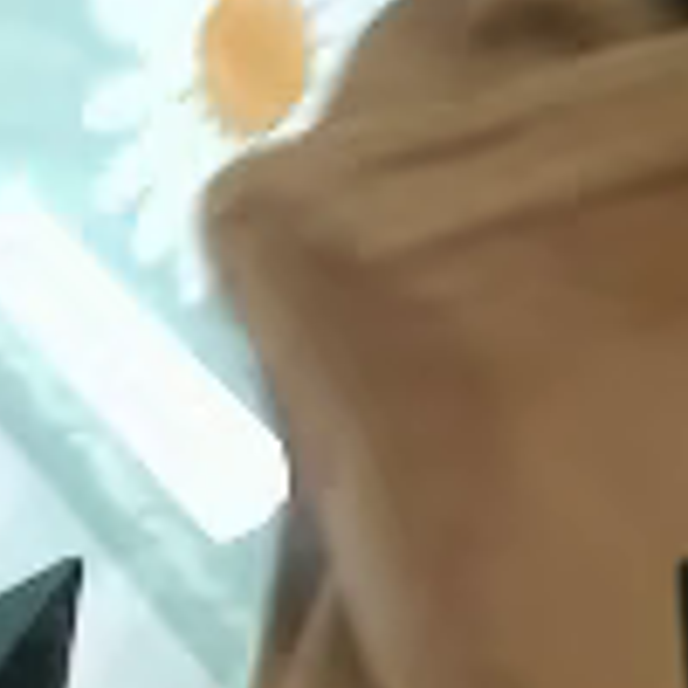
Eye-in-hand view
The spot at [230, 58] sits 13.8 in from the camera.
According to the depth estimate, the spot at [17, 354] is 15.6 in from the camera.
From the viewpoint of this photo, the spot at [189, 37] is 14.1 in away.
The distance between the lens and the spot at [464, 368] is 11.4 in.
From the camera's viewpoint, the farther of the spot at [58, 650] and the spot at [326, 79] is the spot at [326, 79].
